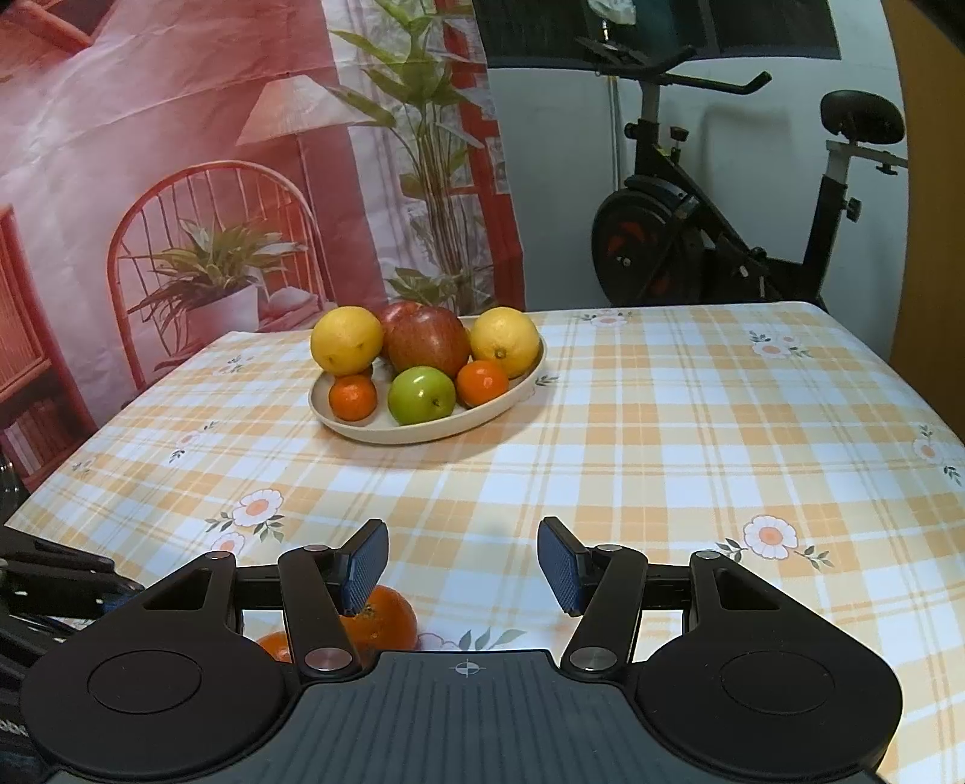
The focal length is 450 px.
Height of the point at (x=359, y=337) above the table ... 6.5 cm
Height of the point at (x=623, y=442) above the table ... 0.0 cm
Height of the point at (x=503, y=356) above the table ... 3.5 cm
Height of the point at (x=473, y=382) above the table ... 2.8 cm
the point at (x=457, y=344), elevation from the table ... 4.7 cm
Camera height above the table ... 17.4 cm
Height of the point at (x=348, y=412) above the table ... 1.5 cm
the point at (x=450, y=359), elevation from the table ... 4.0 cm
